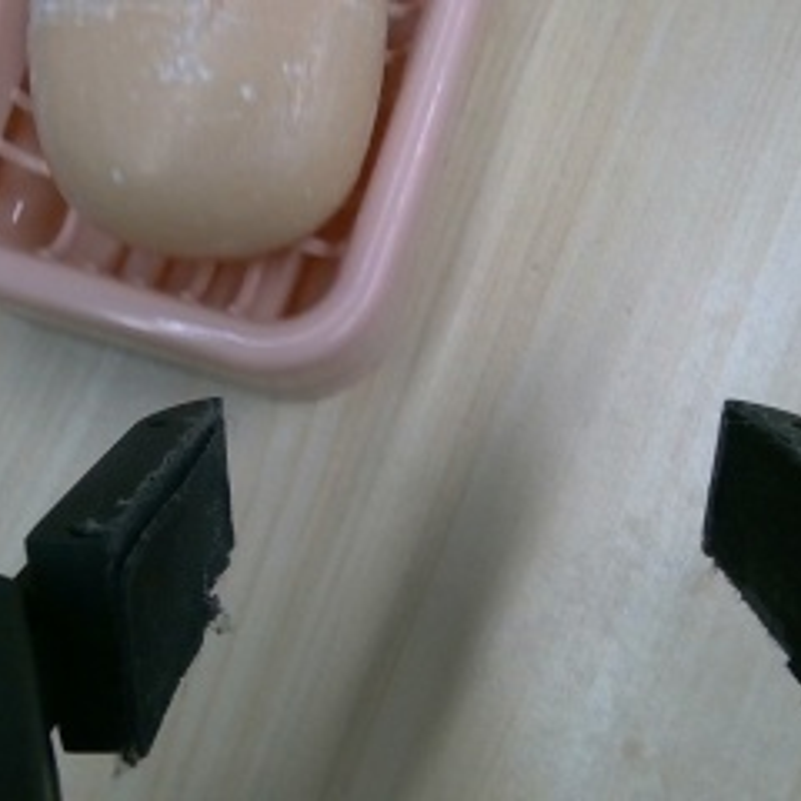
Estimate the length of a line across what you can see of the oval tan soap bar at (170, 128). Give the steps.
True size ~ 5.1 cm
Edges: (38, 128), (372, 128)
Apparent size = 372 - 38 = 334 px
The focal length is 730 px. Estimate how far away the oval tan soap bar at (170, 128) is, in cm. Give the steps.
Depth = focal length * true size / apparent size = 730 * 5.1 / 334 = 11.1 cm
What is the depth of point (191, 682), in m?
0.141
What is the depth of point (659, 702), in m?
0.144
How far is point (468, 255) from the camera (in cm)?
15.0
